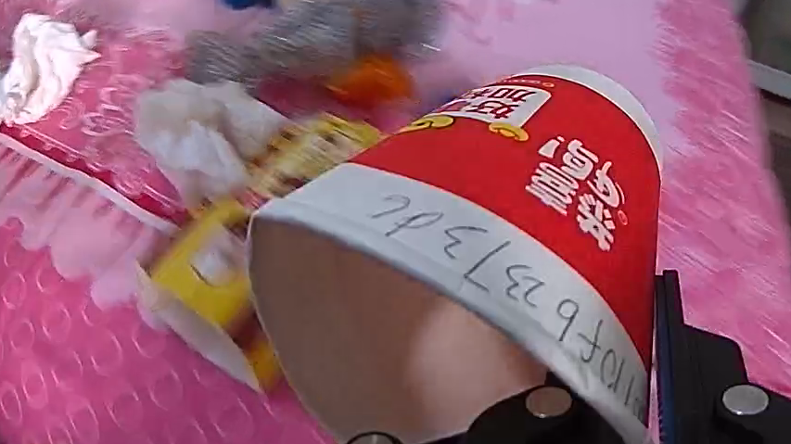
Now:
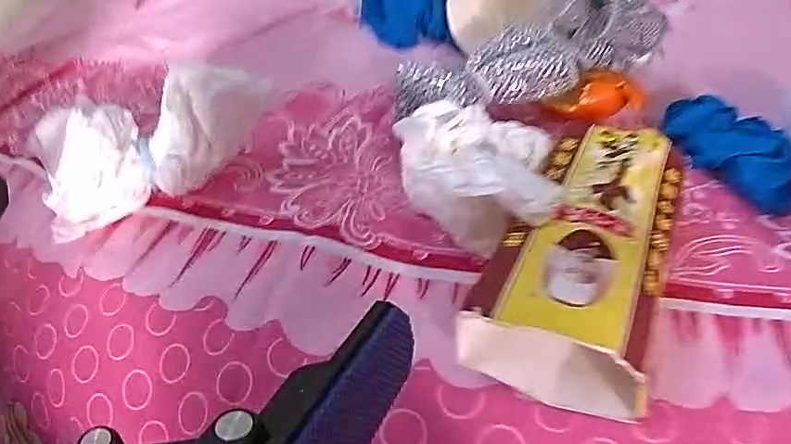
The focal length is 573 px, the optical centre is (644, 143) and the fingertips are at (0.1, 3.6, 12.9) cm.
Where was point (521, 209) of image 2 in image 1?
[209, 187]
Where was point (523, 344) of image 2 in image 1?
[173, 305]
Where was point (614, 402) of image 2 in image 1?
[249, 373]
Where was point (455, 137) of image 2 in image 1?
[191, 112]
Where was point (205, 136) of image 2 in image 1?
[42, 78]
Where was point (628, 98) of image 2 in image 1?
[391, 90]
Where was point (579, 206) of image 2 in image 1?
[261, 193]
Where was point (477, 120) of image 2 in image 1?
[215, 101]
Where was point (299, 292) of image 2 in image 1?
[71, 225]
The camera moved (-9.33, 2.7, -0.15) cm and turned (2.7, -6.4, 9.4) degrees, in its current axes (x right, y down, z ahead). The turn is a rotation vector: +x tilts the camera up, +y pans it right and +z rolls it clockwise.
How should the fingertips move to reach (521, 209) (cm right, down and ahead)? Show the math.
Same point in image 1: (209, 187)
Lens distortion: too large to triangulate
Estimated depth ≈ 17.7 cm
Right of the camera = (x - centre x) * depth / focal length = (521 - 644) * 17.7 / 573 = -3.8 cm
Down from the camera = (y - centre y) * depth / focal length = (209 - 143) * 17.7 / 573 = 2.0 cm
Offset = (right, down, depth) - fingertips = (-3.8, 2.0, 17.7) - (0.1, 3.6, 12.9) = (-3.9, -1.6, 4.8) cm
Between the fingers? no
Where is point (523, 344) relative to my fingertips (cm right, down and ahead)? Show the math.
Same point in image 1: (173, 305)
Lens distortion: too large to triangulate
Estimated depth ≈ 14.8 cm
Right of the camera ≈ -3.3 cm
Down from the camera ≈ 5.5 cm
Offset = (right, down, depth) - fingertips = (-3.3, 5.5, 14.8) - (0.1, 3.6, 12.9) = (-3.4, 1.9, 1.9) cm
Between the fingers? no
